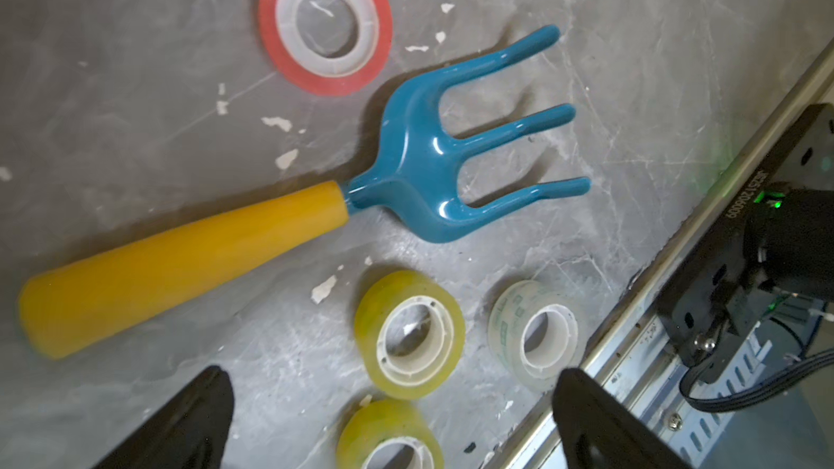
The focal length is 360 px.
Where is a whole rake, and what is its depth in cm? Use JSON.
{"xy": [426, 154], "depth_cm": 15.6}
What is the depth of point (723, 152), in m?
0.237
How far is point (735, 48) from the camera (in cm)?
23.3
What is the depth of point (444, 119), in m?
0.167
